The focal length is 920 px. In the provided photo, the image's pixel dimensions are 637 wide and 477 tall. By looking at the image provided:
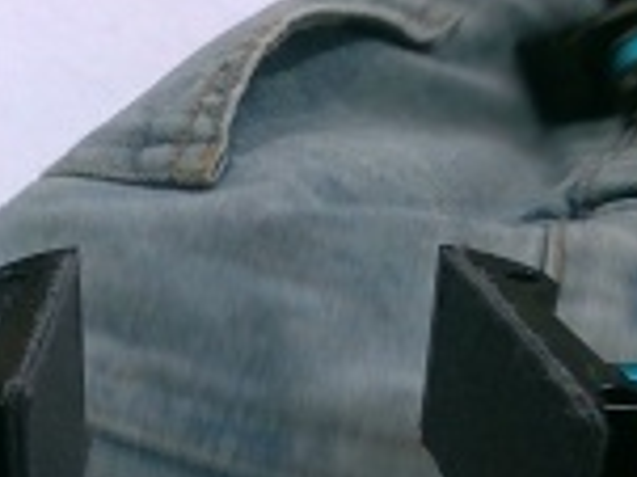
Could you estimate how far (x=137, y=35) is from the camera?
1.022 ft

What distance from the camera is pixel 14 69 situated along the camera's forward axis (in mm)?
279

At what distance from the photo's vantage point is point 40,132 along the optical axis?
256 millimetres

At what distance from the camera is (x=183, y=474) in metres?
0.14

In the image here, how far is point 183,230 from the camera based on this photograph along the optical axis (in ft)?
0.52
